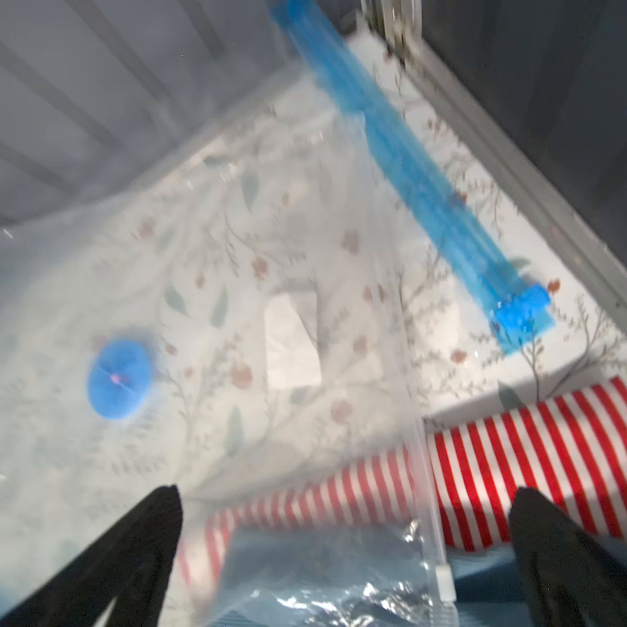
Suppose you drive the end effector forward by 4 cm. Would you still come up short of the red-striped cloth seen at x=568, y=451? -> yes
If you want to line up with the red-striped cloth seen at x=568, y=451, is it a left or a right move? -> right
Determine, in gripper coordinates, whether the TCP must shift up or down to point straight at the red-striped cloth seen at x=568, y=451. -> down
